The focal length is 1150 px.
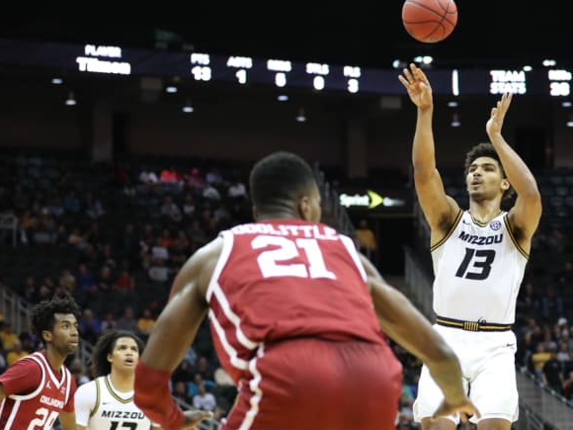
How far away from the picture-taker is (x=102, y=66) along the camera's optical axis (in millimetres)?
26897

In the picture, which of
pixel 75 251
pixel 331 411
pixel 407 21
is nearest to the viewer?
pixel 331 411

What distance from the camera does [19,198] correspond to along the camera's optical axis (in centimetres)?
2556

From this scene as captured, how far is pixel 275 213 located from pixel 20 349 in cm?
1389

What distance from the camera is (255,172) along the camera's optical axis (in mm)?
4610

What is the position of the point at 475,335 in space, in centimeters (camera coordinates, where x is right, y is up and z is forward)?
(127, -81, 770)

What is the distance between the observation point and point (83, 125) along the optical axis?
31.5 m

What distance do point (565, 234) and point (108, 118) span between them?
12.5m

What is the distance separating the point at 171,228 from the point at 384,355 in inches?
872

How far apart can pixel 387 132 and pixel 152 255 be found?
11.9m

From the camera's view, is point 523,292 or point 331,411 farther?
point 523,292

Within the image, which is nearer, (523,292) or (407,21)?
(407,21)

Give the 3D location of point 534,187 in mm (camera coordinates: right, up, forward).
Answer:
(1696, 189, 7851)

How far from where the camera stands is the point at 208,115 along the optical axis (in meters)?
33.3

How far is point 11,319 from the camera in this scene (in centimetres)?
2125

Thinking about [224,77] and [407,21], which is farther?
[224,77]

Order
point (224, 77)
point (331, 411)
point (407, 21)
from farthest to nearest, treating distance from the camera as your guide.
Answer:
point (224, 77), point (407, 21), point (331, 411)

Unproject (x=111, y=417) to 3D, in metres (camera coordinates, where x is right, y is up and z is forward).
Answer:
(-1.36, -1.57, 8.88)

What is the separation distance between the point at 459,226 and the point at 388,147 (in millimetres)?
26731

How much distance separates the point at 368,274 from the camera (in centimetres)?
457

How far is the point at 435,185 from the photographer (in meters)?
7.95

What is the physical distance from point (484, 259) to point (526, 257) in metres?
0.32

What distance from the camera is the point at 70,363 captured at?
1874 centimetres
